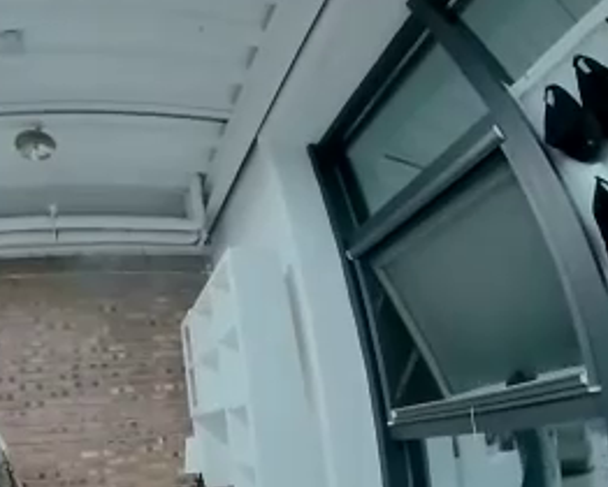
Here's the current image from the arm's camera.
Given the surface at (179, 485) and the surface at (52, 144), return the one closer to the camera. the surface at (52, 144)
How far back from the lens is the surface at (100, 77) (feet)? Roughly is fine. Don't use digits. five feet
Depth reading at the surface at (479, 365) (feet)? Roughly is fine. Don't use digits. five feet
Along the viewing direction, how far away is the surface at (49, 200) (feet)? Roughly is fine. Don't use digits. seven feet
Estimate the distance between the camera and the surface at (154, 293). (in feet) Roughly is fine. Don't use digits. eight feet
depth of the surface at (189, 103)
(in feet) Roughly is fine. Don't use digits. seven feet
